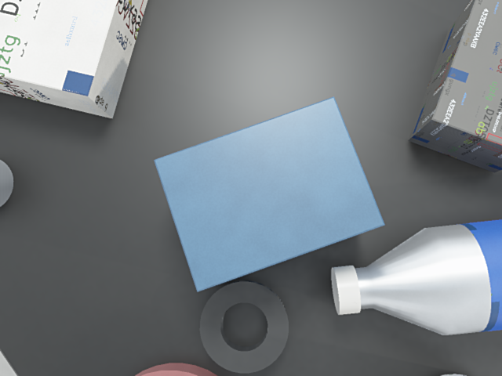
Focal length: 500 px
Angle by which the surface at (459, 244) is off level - 38°
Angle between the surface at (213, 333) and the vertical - 90°
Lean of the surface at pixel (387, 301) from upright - 50°
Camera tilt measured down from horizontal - 81°
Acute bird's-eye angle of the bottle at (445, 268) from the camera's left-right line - 6°
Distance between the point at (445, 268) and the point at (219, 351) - 15.4 centimetres
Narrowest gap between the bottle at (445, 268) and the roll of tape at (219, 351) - 3.3 centimetres
